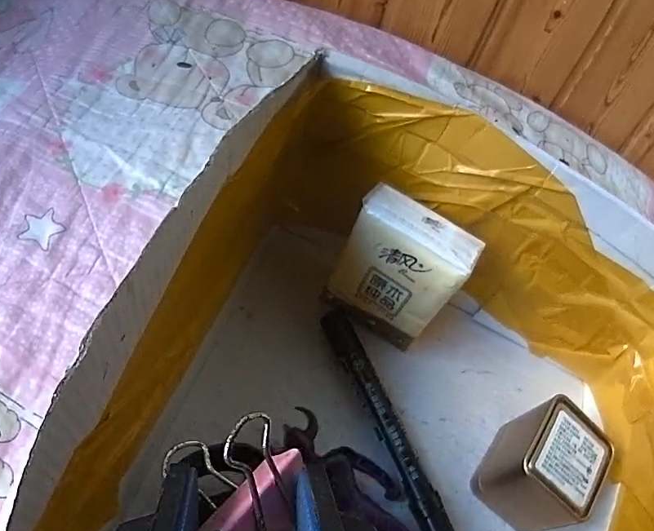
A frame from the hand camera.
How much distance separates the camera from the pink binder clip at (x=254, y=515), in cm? 11.3cm
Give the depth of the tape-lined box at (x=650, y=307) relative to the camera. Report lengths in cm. 22.2cm
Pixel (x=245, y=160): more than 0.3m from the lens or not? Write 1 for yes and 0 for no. 0
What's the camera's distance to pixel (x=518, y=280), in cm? 25.1cm
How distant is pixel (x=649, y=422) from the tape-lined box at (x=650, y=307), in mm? 57mm
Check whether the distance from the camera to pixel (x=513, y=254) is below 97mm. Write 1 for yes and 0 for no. 0
